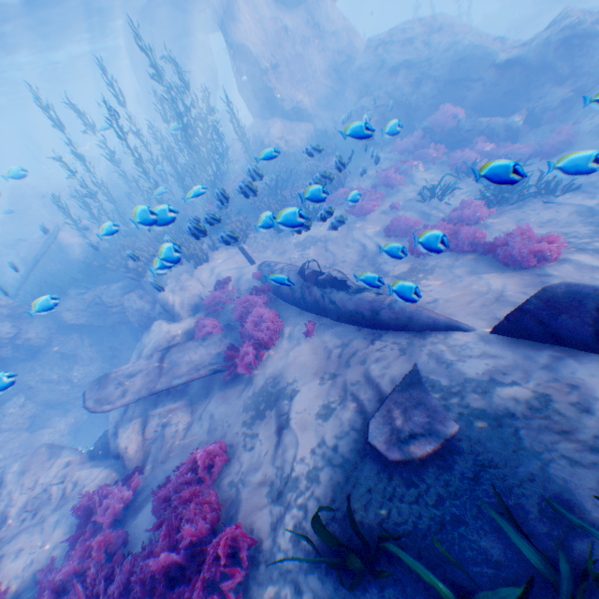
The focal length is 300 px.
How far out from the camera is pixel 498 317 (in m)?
5.07

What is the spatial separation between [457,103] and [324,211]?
40.8ft

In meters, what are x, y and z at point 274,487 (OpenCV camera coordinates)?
(-0.37, 2.81, 4.48)

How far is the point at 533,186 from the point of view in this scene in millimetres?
10156

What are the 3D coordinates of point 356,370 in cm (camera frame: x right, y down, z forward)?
(107, 134, 567)

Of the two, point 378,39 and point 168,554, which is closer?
point 168,554

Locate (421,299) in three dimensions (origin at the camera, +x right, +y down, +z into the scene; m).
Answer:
(2.85, 0.01, 7.00)

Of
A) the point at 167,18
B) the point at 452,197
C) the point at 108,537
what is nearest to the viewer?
the point at 108,537

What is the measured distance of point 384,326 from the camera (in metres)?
6.50

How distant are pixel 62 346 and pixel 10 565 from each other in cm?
1040

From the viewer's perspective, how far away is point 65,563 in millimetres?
4969

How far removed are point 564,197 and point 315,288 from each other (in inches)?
343

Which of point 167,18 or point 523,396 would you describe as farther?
point 167,18

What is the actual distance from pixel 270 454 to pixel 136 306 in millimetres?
10764

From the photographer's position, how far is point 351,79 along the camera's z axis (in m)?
18.0

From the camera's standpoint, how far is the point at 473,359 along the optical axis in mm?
4469

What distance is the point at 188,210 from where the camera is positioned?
17500mm

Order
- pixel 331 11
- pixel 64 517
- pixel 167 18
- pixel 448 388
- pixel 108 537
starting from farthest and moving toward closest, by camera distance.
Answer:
pixel 167 18 > pixel 331 11 > pixel 64 517 > pixel 108 537 > pixel 448 388

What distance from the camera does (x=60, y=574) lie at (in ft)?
15.9

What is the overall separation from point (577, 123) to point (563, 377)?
13.4 metres

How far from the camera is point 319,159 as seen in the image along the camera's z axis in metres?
16.2

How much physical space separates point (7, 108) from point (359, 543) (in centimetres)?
6968

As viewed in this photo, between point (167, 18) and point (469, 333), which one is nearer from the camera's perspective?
point (469, 333)
